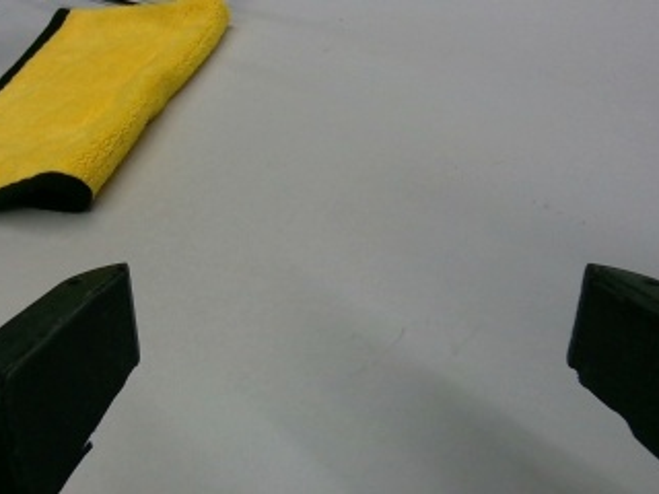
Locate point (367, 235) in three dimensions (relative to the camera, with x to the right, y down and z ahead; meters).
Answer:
(0.016, -0.005, 0.187)

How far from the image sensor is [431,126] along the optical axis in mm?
224

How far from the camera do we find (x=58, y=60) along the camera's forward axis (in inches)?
12.24

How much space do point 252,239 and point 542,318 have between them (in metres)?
0.117

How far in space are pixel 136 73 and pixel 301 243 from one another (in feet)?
0.575

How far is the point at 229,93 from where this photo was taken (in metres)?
0.277

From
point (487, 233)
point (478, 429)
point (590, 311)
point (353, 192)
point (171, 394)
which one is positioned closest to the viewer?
point (590, 311)

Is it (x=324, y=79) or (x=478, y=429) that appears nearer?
(x=478, y=429)

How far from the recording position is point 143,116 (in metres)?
0.253

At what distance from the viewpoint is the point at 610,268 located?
85 millimetres

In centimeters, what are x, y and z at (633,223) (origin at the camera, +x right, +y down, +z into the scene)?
(11.3, -0.9, 17.0)

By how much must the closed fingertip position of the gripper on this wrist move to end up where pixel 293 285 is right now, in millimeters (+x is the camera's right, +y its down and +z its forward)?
(-18, 9, 64)

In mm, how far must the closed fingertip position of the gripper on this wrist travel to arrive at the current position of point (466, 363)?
61

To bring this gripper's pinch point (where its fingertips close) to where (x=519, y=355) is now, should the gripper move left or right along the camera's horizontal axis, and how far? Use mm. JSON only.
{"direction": "right", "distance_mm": 57}

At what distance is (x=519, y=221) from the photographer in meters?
0.179

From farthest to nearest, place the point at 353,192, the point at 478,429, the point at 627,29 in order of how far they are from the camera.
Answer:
the point at 627,29
the point at 353,192
the point at 478,429

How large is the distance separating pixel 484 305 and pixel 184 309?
0.114 meters

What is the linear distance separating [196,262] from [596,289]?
152mm

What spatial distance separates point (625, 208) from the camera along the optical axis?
0.573 ft

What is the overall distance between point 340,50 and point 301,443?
0.239 metres

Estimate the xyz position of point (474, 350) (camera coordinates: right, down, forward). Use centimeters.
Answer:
(4.7, 3.4, 14.8)

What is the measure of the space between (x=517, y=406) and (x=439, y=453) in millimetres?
28

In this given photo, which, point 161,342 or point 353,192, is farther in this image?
point 353,192

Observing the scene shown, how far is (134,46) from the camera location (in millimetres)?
306

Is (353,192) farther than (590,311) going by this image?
Yes

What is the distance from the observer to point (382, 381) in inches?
5.77

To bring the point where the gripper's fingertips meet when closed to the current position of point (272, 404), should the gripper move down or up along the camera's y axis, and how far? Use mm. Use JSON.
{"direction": "down", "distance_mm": 46}
